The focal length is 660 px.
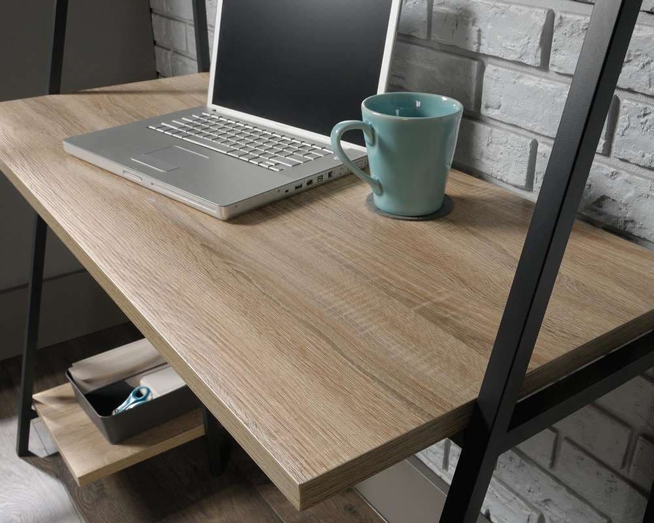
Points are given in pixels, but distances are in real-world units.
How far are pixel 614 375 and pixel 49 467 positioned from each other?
1225mm

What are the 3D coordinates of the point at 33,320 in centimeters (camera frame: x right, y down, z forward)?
(-57, 11, 127)

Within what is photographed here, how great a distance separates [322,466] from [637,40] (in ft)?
1.64

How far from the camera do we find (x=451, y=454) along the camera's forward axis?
1.08 m

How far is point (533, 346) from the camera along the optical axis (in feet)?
1.37

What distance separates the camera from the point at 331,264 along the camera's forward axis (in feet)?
1.98

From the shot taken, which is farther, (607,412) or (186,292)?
(607,412)

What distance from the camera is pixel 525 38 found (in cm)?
72

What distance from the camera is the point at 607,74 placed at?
1.10 feet

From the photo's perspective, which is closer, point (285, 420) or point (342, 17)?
point (285, 420)

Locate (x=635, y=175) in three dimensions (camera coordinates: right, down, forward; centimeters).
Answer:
(31, -9, 66)

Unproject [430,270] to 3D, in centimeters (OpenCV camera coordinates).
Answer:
(9, 1, 60)

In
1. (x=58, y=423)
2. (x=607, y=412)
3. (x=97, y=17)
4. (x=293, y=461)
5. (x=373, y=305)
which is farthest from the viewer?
(x=97, y=17)

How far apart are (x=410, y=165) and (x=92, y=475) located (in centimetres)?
87

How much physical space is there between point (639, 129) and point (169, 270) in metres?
0.47

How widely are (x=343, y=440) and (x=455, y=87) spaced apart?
556 millimetres

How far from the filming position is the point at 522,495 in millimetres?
954

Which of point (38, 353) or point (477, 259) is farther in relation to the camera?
point (38, 353)

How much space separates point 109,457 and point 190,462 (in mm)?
242

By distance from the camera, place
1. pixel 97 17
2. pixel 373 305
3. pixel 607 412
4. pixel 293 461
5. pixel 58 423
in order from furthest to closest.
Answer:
pixel 97 17, pixel 58 423, pixel 607 412, pixel 373 305, pixel 293 461

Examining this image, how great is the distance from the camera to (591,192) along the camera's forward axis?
71 centimetres

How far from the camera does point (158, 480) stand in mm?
1359

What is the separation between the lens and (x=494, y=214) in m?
0.70
